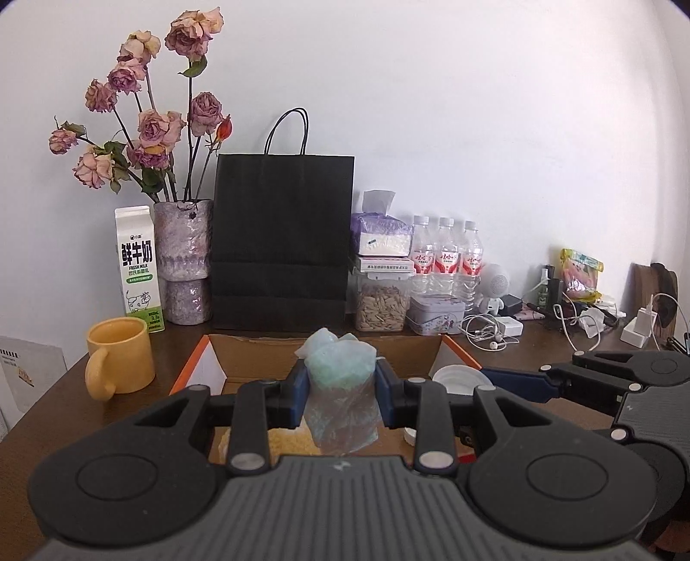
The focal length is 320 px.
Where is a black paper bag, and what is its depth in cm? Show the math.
Position in the image: (280, 242)
Edges: (213, 215), (349, 223)
Span in pixels = √((349 − 213)² + (223 − 215)²) = 136 px
Physical span ≈ 24.6 cm
Distance = focal length × physical span ÷ span in pixels = 320 × 24.6 ÷ 136 = 57.9 cm
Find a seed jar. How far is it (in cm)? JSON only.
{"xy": [382, 302], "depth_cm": 60.4}
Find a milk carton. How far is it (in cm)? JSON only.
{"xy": [138, 268], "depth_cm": 48.7}
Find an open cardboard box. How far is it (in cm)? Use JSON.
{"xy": [269, 354], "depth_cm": 40.7}
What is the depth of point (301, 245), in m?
0.57
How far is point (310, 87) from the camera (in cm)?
58.8
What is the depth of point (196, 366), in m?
0.32
